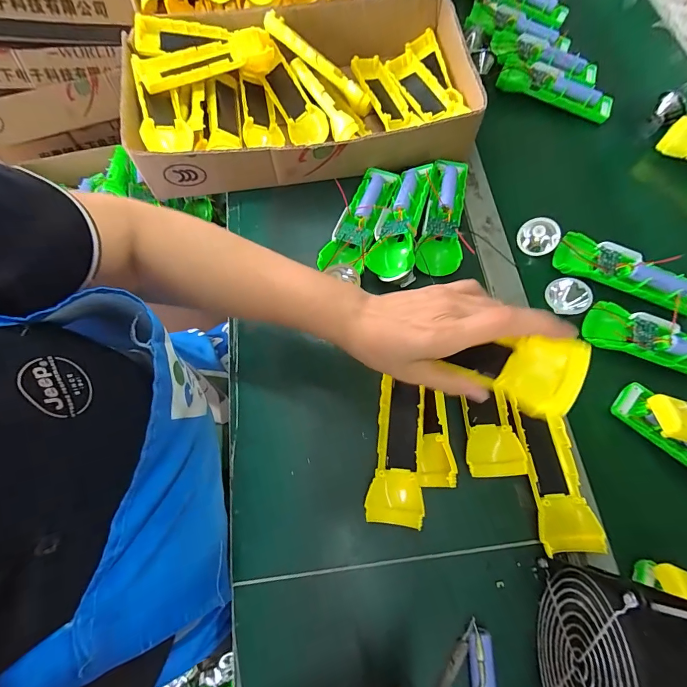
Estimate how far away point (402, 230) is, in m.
0.396
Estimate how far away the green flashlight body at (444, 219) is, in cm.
43.0
